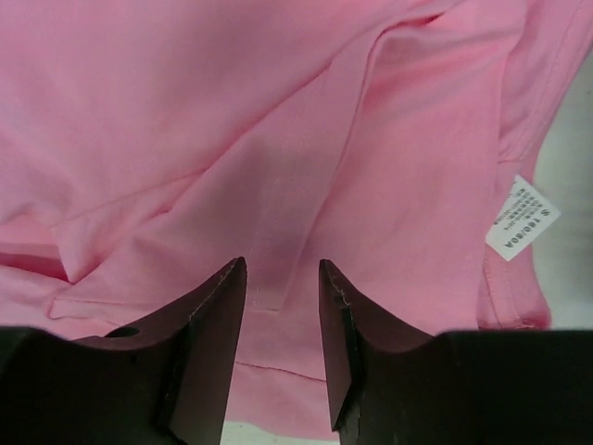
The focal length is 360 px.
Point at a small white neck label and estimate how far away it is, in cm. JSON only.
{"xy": [528, 213], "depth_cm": 16.4}
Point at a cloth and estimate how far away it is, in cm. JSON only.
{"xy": [182, 136], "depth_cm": 14.7}
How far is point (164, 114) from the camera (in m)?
0.146
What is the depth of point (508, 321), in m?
0.180
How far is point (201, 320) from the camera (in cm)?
8.5
